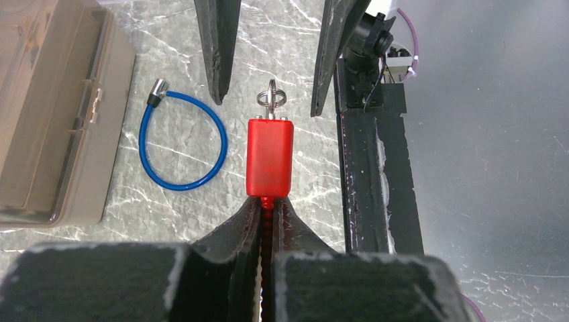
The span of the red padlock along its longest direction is 30 millimetres.
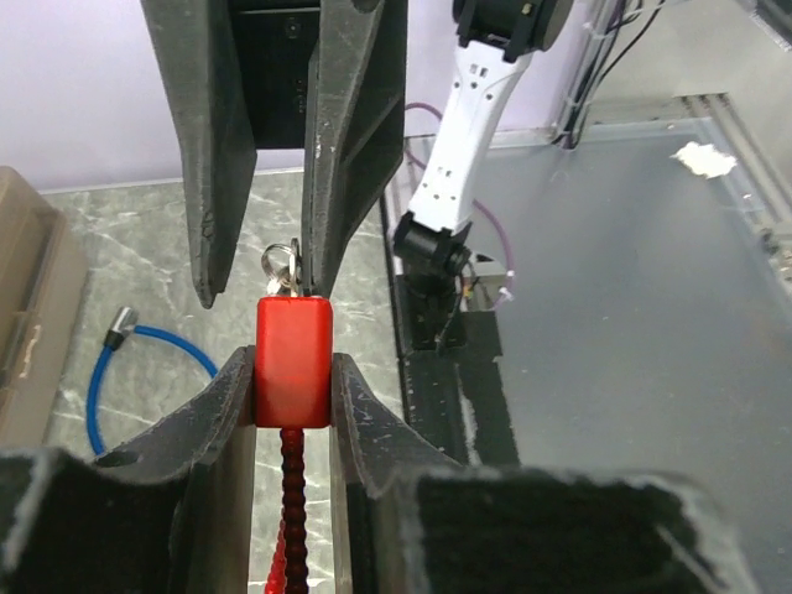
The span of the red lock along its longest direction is 29 millimetres.
